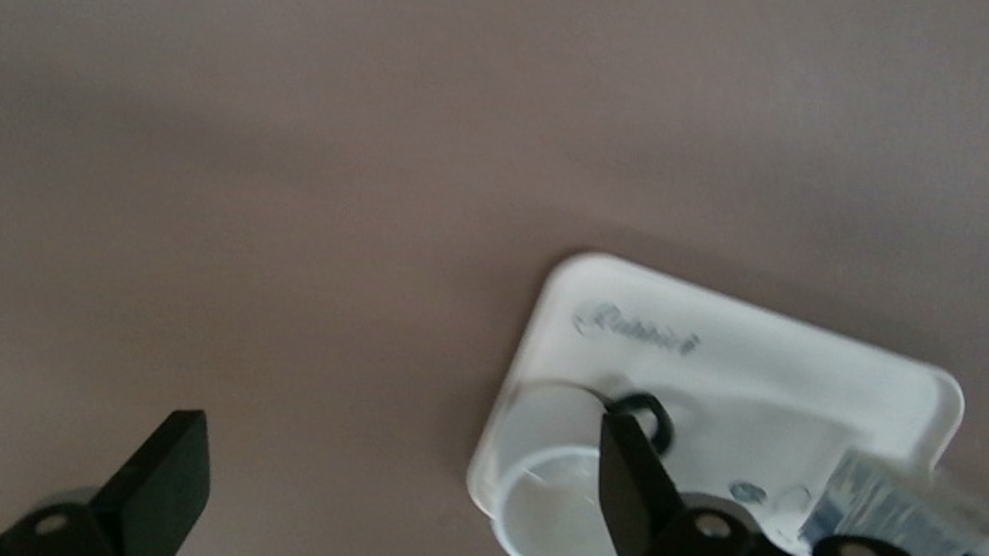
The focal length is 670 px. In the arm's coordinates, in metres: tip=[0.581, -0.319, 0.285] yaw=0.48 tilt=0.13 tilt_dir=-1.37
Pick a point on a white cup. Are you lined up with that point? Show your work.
White cup: at (548, 520)
Going straight down, the gripper lands at: (444, 198)
Error right in the image ≈ 0.068 m
Error up in the image ≈ -0.214 m
Image right, in the arm's axes = (cos(yaw), sin(yaw)) = (cos(0.48), sin(0.48)) = (0.887, 0.462)
Image up, in the arm's axes = (-sin(yaw), cos(yaw)) = (-0.462, 0.887)
Move = error right × image right + error up × image up = 0.068 × (0.887, 0.462) + (-0.214) × (-0.462, 0.887) = (0.159, -0.158) m
Goal = tip + move = (0.581, -0.319) + (0.159, -0.158) = (0.740, -0.477) m
Distance to move = √(0.159² + (-0.158)²) = 0.224 m
Lined up (within 0.02 m)? 0.224 ≥ 0.02, so no
